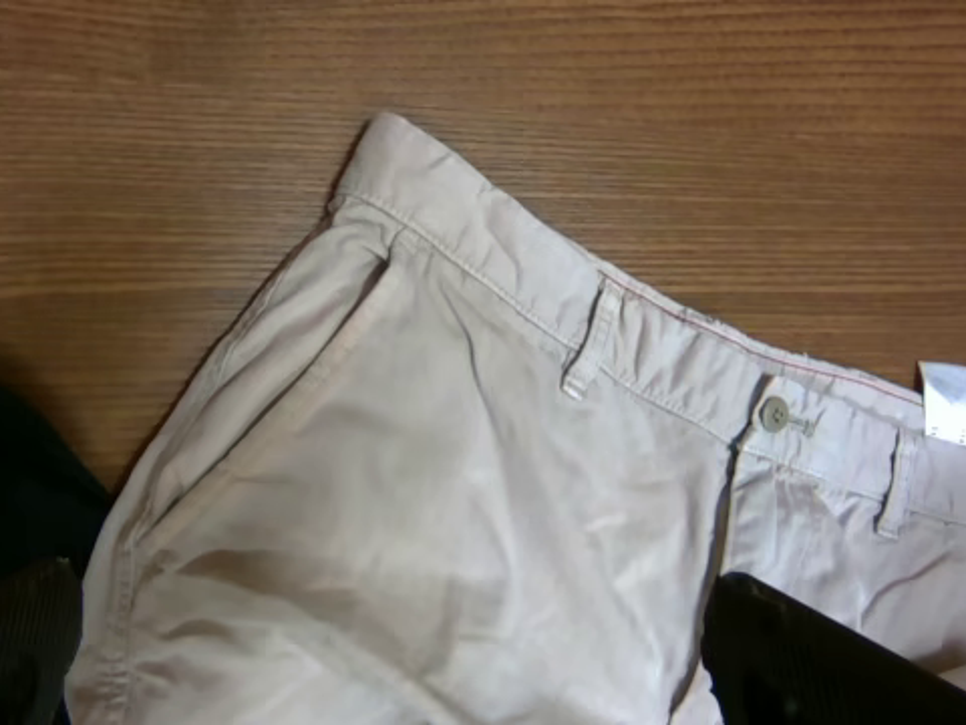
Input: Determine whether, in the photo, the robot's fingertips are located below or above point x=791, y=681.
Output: Above
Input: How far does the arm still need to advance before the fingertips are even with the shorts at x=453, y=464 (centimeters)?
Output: Roughly 17.0cm
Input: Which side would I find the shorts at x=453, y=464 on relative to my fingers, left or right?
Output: Right
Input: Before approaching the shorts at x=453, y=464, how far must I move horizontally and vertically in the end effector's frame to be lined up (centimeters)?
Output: Right: 2.5cm, down: 9.4cm
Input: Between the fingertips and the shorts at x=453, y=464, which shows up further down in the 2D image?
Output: The fingertips
